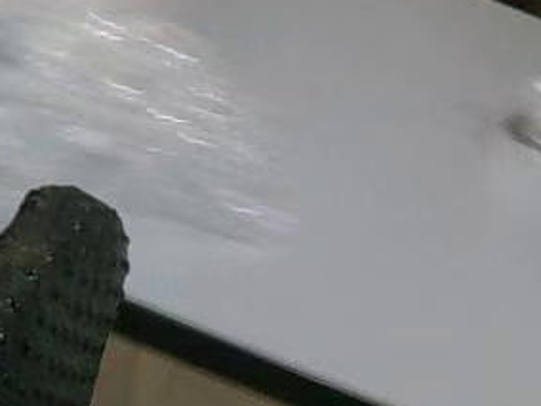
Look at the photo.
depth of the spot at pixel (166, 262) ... 0.250 m
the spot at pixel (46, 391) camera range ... 0.078 m
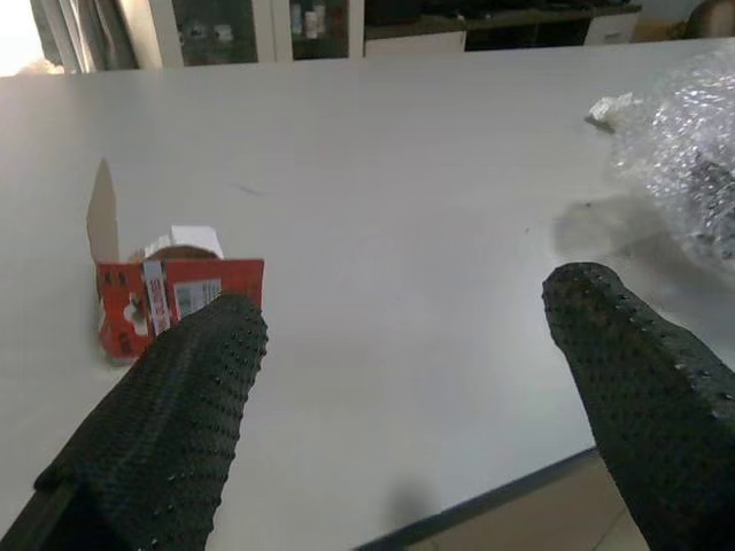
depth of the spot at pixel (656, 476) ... 0.066 m
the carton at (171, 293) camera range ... 0.198 m
